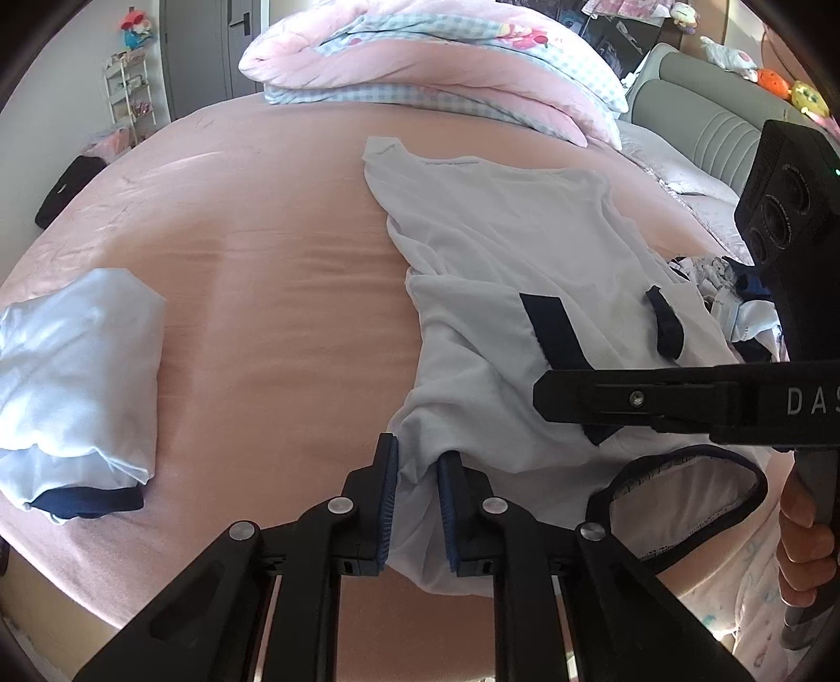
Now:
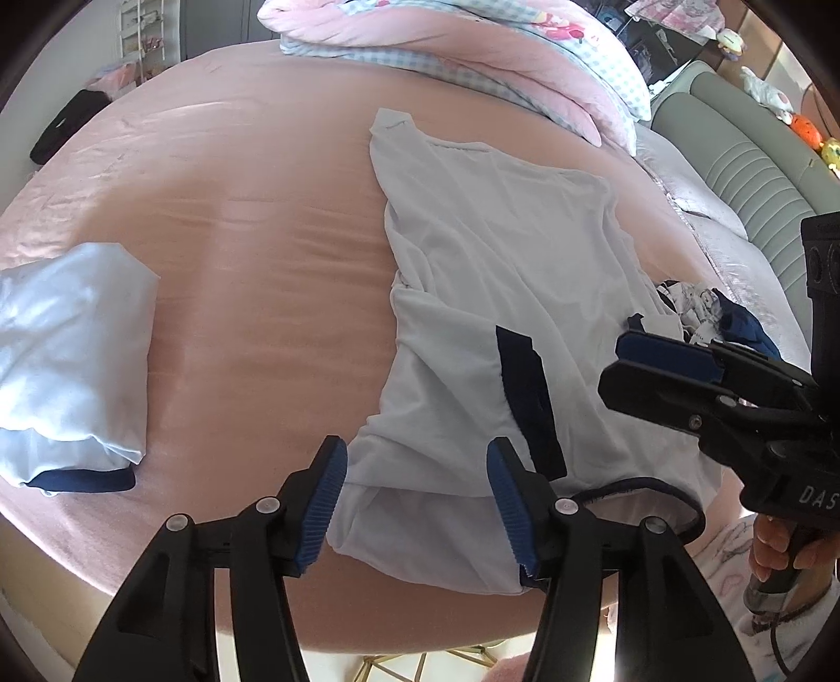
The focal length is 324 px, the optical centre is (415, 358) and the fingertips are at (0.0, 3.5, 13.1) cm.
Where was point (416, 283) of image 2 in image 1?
[431, 272]
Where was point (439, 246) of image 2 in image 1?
[445, 245]
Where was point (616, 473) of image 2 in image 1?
[667, 445]
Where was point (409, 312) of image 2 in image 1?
[429, 295]
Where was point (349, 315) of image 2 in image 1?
[362, 322]
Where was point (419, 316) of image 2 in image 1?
[441, 296]
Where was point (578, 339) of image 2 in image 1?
[600, 316]
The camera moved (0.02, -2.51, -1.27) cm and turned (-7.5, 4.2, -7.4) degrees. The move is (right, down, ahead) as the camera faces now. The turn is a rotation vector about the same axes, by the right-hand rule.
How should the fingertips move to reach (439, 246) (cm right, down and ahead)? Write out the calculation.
Match in image 1: (445, 245)
Lens distortion: small
Without the rotation = (445, 245) rotated by (7.5, -4.2, 7.4) degrees = (440, 199)
Disparity in y = 199 - 246 = -47 px
Pixels from centre = 199 - 358 = -159 px
Depth = (focal length * move down - pixels from centre * move ahead) / disparity = (324 * (-2.51) - (-159) * (-1.27)) / (-47) = (-813.24 - 201.93) / (-47) = -1015.17 / (-47) = 21.6 cm
Right of the camera: about 1.6 cm
Down from the camera: about -7.9 cm
Offset = (right, down, depth) - fingertips = (1.6, -7.9, 21.6) - (0.0, 3.5, 13.1) = (1.6, -11.4, 8.5) cm
Would closing now pinch that exact spot? no
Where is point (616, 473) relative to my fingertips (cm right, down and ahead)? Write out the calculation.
Match in image 1: (667, 445)
Lens distortion: too large to triangulate
Depth by eye: about 16.9 cm
Right of the camera: about 12.9 cm
Down from the camera: about 7.4 cm
Offset = (right, down, depth) - fingertips = (12.9, 7.4, 16.9) - (0.0, 3.5, 13.1) = (12.9, 3.9, 3.8) cm
Would closing now pinch that exact spot? no
